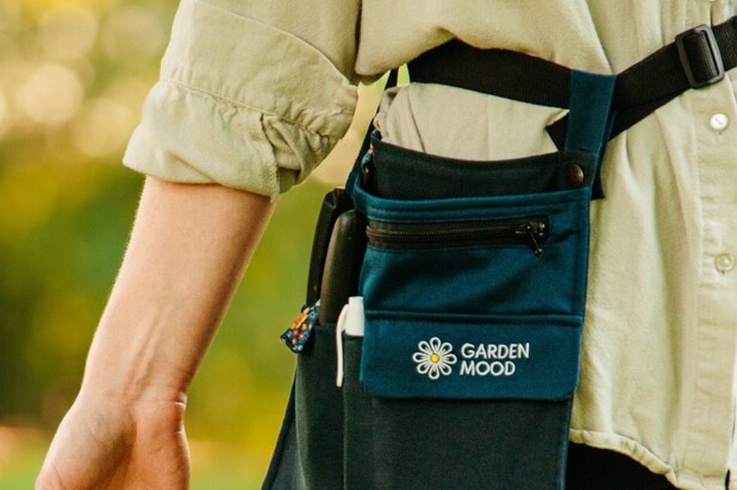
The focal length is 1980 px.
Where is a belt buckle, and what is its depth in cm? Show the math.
Location: (700, 56)
Edge pixels: (692, 29), (707, 85)
Span in the image = sqrt((707 - 692)^2 + (85 - 29)^2) = 58 px
Physical span: about 3.2 cm
Depth = focal length * physical span / span in the image = 1980 * 3.2 / 58 = 109.2 cm
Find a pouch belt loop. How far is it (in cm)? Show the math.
Location: (589, 119)
Edge pixels: (589, 73), (593, 194)
Span in the image = sqrt((593 - 589)^2 + (194 - 73)^2) = 121 px
Physical span: about 6.6 cm
Depth = focal length * physical span / span in the image = 1980 * 6.6 / 121 = 108.0 cm
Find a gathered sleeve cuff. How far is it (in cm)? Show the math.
Location: (239, 106)
Edge pixels: (144, 111), (354, 99)
Span in the image = sqrt((354 - 144)^2 + (111 - 99)^2) = 210 px
Physical span: about 12.4 cm
Depth = focal length * physical span / span in the image = 1980 * 12.4 / 210 = 116.9 cm
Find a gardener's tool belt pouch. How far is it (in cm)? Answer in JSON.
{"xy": [445, 372], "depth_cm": 109.8}
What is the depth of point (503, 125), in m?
1.102
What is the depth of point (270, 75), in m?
1.162
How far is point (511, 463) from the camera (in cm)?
109.0
